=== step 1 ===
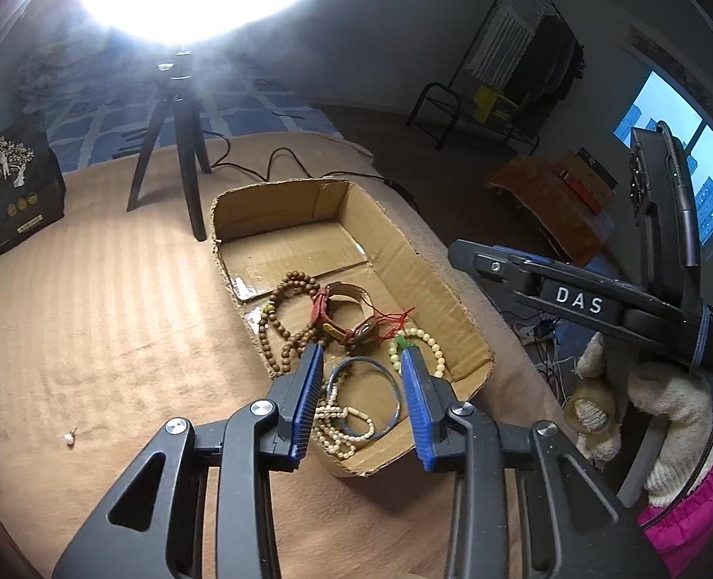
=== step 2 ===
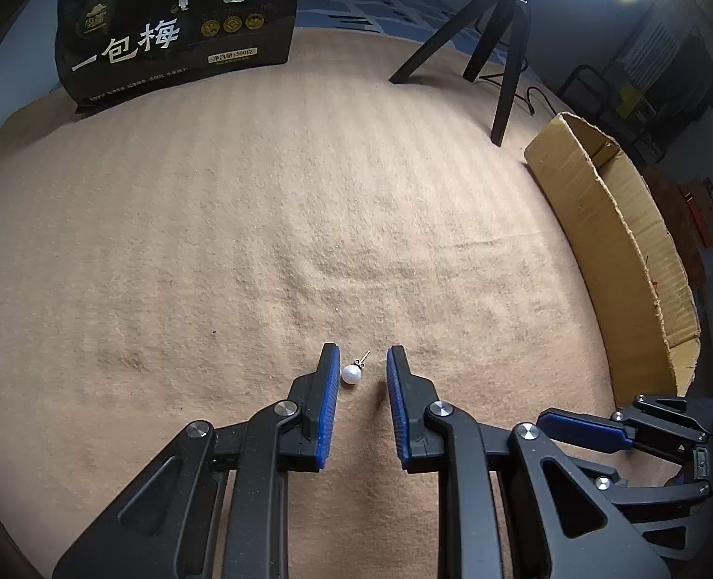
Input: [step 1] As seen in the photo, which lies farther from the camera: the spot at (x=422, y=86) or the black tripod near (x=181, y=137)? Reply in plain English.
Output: The farther one is the spot at (x=422, y=86).
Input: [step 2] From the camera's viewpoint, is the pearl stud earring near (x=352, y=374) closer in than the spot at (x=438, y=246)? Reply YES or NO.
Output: YES
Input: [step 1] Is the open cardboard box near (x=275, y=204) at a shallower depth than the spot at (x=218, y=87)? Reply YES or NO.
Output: YES
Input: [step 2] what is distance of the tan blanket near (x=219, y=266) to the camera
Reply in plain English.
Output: 13 cm, roughly.
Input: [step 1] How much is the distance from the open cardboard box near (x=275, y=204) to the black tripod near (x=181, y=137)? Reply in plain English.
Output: ~13 cm
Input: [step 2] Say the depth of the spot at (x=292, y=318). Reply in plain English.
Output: I'd say 13 cm.
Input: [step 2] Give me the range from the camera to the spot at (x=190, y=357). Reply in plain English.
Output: Maybe 12 cm.
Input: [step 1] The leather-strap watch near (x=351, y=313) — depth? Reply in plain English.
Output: It's roughly 29 cm from the lens.
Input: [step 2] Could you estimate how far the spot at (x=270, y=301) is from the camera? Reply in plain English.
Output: About 13 cm.
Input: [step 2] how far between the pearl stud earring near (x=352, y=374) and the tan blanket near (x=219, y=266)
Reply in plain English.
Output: Somewhere around 8 cm.
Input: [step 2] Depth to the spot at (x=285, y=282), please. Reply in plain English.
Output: Roughly 14 cm from the viewpoint.
